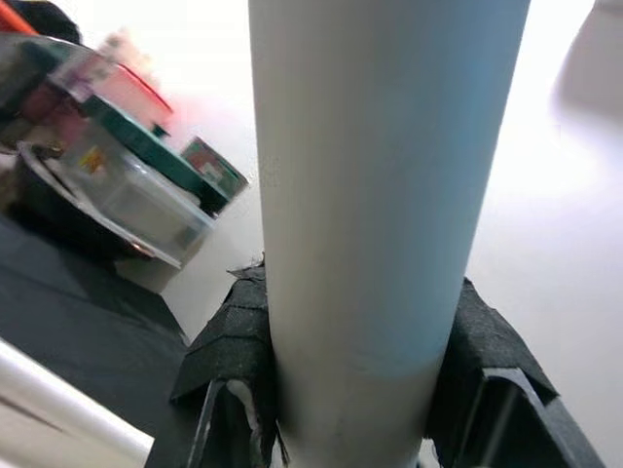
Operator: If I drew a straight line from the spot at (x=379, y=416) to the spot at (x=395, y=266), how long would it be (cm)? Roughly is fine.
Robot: ~3 centimetres
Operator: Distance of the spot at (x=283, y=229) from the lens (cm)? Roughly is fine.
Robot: ~6 centimetres
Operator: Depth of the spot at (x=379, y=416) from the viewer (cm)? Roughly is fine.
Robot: ~7 centimetres
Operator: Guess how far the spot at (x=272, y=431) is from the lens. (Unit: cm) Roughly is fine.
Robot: ~7 centimetres
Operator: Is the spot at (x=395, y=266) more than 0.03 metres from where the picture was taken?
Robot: yes
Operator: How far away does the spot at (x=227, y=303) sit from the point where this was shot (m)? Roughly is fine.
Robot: ~0.07 metres
